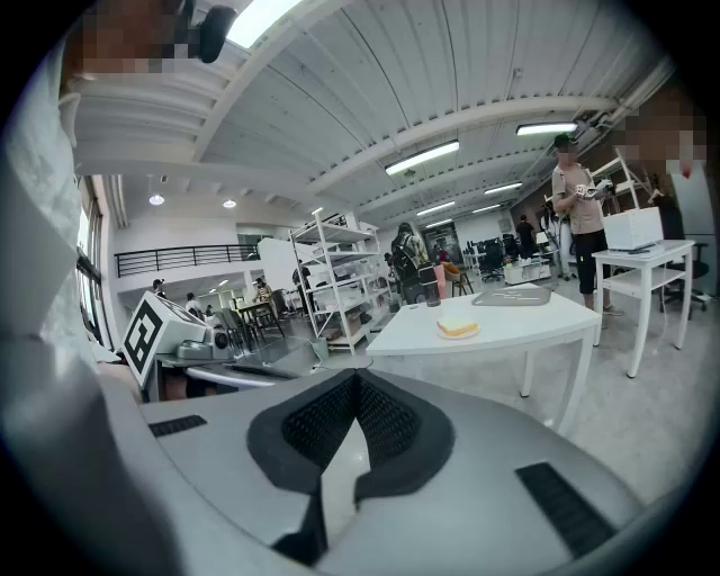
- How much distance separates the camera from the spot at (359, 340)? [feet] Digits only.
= 9.1
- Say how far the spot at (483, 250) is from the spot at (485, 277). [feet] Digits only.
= 4.1
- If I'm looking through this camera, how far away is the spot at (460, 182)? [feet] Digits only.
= 13.5
